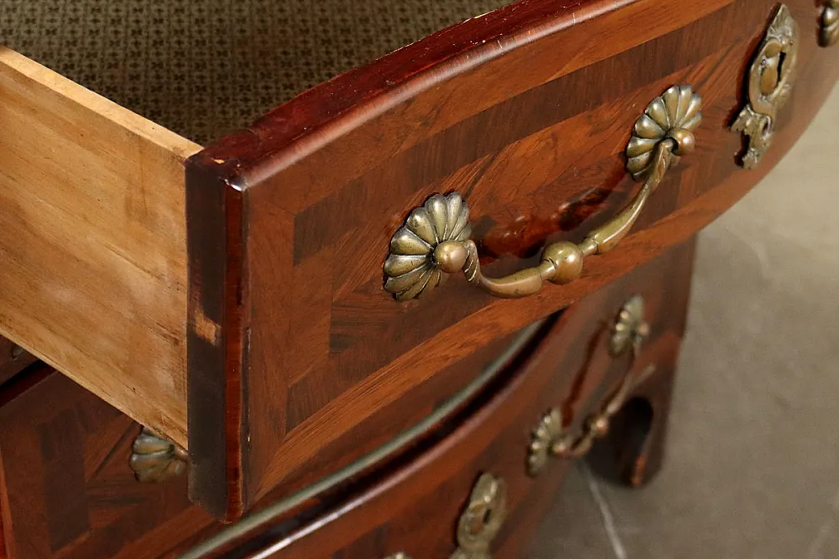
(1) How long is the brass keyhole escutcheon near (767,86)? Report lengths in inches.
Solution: 3.2in
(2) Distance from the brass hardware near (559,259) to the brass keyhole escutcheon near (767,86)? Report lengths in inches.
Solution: 6.5in
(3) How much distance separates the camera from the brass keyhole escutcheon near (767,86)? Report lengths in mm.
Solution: 1052mm
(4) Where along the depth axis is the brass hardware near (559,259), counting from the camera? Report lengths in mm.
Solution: 948mm
